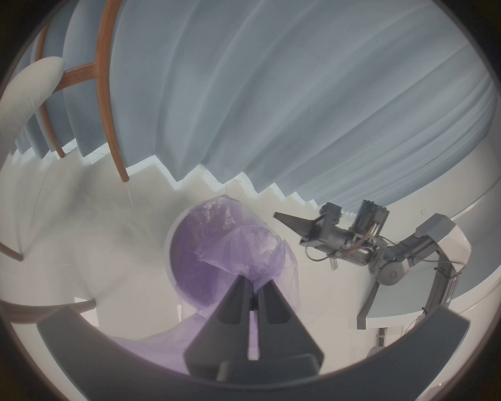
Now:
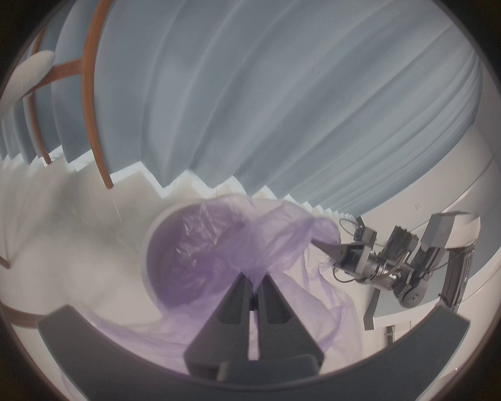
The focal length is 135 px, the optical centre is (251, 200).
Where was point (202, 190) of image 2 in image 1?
[213, 184]
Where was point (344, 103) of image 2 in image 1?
[356, 111]
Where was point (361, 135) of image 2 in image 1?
[371, 142]
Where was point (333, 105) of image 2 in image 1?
[345, 113]
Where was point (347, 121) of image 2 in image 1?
[358, 127]
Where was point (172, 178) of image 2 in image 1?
[185, 173]
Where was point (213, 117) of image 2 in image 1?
[227, 117]
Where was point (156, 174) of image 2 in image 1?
[171, 168]
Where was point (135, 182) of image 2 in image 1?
[149, 174]
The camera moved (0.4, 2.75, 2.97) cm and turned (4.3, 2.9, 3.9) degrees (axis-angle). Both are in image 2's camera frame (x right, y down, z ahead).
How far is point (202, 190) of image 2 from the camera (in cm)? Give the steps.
Match in image 1: (213, 184)
Lens distortion: small
Without the rotation = (213, 184) rotated by (-4.3, -2.9, -3.9) degrees = (205, 197)
Disparity in y = 197 - 190 = 7 px, too small to triangulate
Estimated depth: about 55.5 cm
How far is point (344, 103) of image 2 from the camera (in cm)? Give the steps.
Match in image 1: (356, 111)
Lens distortion: too large to triangulate
Estimated depth: about 29.3 cm
